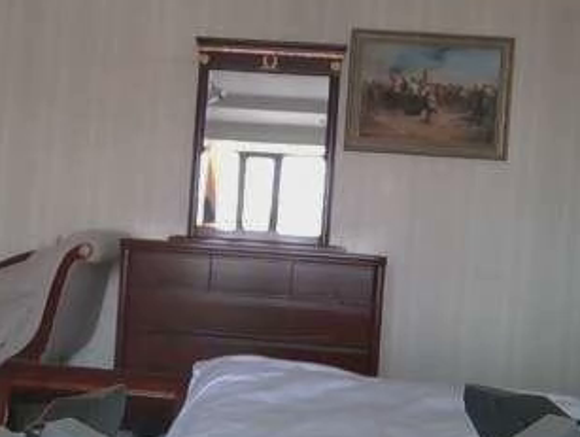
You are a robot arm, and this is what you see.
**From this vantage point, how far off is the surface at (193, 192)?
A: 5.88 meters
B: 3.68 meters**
B

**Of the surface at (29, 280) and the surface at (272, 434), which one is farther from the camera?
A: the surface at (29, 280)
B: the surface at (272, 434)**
A

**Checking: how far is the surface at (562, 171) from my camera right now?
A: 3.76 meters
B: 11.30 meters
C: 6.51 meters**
A

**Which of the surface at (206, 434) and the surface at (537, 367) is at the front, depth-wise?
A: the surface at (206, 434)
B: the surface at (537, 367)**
A

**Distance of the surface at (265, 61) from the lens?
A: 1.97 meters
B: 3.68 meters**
B

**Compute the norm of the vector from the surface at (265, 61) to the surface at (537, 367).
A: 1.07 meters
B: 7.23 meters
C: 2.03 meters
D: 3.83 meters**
C

